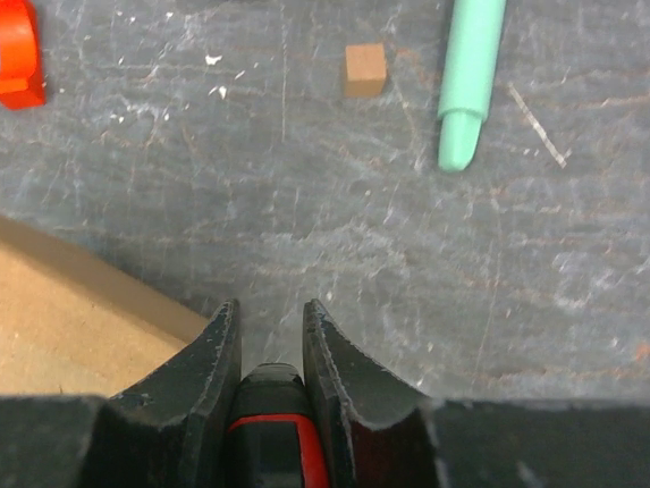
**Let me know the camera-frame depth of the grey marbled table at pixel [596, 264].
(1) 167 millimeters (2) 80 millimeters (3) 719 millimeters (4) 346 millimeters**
4

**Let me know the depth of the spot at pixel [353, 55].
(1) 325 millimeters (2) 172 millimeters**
1

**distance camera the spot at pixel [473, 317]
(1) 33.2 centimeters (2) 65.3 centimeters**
1

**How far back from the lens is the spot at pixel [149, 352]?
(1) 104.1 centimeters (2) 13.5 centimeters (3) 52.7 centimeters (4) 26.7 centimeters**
2

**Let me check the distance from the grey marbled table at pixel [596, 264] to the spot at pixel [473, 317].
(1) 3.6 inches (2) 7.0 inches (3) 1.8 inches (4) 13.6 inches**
1

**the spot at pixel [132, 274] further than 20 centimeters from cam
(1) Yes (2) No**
1

